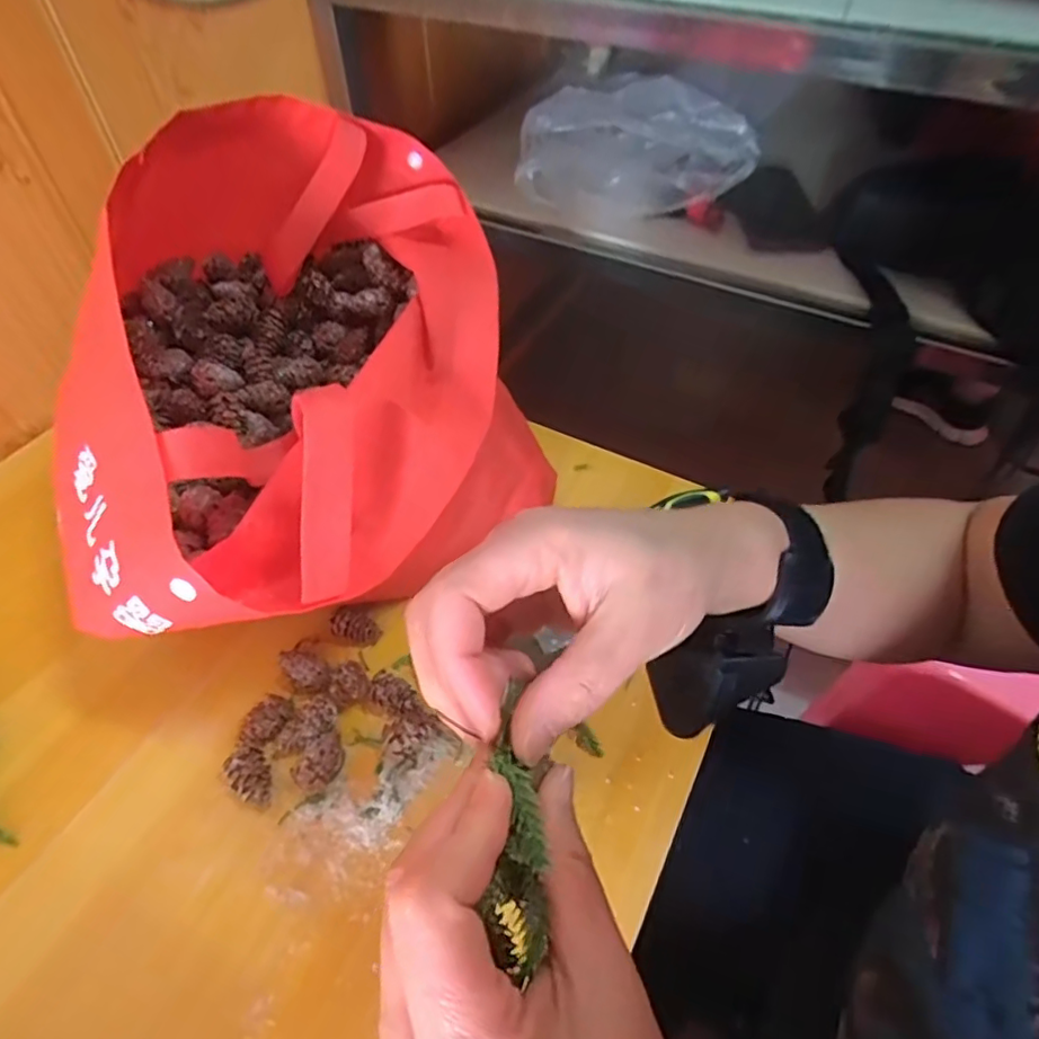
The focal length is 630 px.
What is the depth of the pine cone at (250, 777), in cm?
35.8
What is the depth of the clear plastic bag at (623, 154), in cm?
63.1
